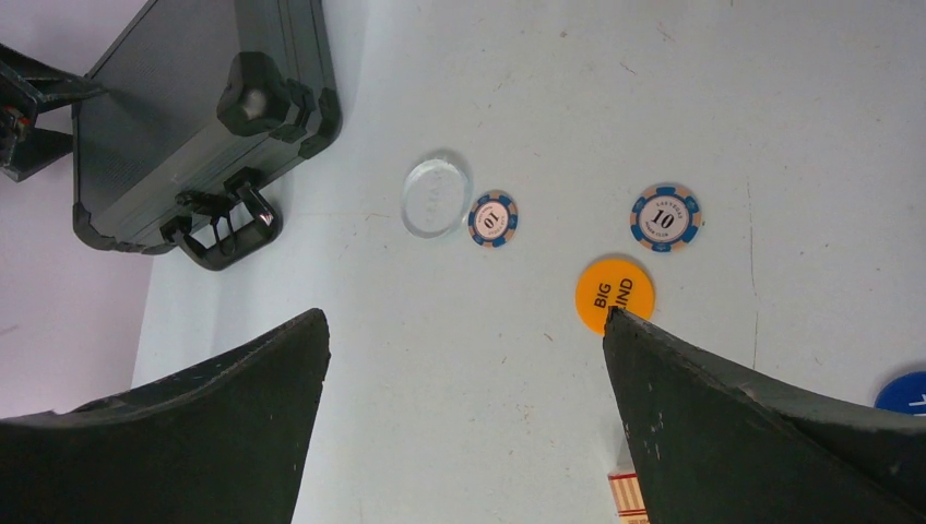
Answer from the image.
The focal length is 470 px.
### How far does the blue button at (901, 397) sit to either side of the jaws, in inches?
right: 8.1 inches

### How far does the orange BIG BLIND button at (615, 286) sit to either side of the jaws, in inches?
right: 3.7 inches

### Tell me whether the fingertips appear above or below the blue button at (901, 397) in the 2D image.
above

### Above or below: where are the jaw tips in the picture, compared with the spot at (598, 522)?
above

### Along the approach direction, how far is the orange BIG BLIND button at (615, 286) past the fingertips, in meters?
around 0.094 meters

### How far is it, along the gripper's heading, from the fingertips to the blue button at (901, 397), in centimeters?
around 0.9 centimeters

